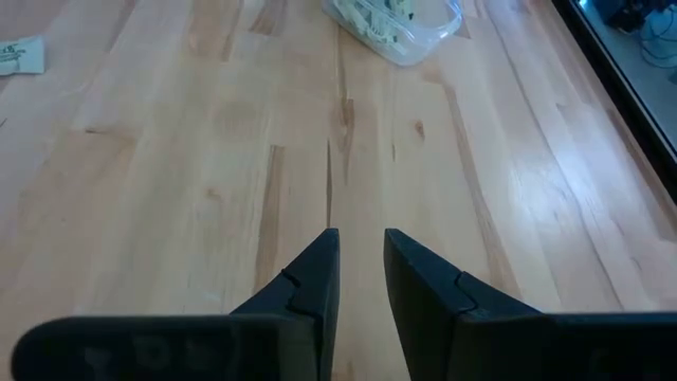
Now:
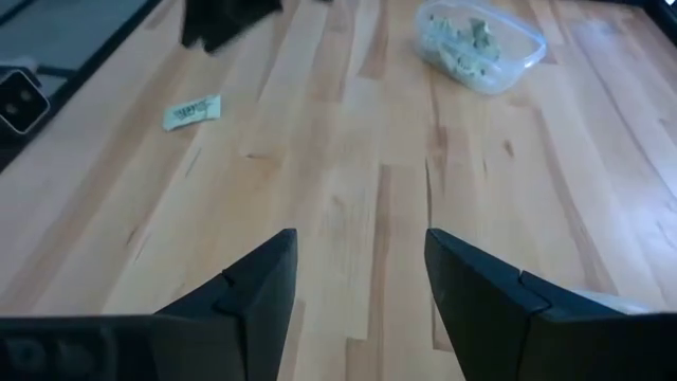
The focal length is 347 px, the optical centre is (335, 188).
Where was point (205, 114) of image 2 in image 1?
[17, 66]
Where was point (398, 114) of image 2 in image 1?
[297, 82]
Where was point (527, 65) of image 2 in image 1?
[441, 35]
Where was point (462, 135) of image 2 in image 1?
[371, 112]
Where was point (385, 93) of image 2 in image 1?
[283, 55]
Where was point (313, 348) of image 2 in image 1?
out of view
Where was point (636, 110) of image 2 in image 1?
[538, 93]
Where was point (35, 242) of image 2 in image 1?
out of view
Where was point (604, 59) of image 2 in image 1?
[513, 37]
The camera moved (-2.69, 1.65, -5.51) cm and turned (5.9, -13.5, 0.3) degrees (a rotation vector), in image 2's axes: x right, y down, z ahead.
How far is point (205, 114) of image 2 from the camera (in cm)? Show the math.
Same point in image 1: (17, 66)
Lens distortion: small
Corrected for the turn = (17, 66) rotated by (-5.9, 13.5, -0.3) degrees = (148, 122)
Parallax in x = 148 - 205 = -57 px
Pixels from centre = 148 - 335 = -187 px
Depth = (focal length * move right - pixels from centre * move ahead) / parallax = (347 * (-2.69) - (-187) * (-5.51)) / (-57) = (-933.43 - 1030.37) / (-57) = -1963.8 / (-57) = 34.5 cm
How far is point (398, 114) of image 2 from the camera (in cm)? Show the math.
Same point in image 1: (297, 82)
Lens distortion: small
Corrected for the turn = (297, 82) rotated by (-5.9, 13.5, -0.3) degrees = (379, 120)
Parallax in x = 379 - 398 = -19 px
Pixels from centre = 379 - 335 = 44 px
Depth = (focal length * move right - pixels from centre * move ahead) / parallax = (347 * (-2.69) - 44 * (-5.51)) / (-19) = (-933.43 - (-242.44)) / (-19) = -690.99 / (-19) = 36.4 cm
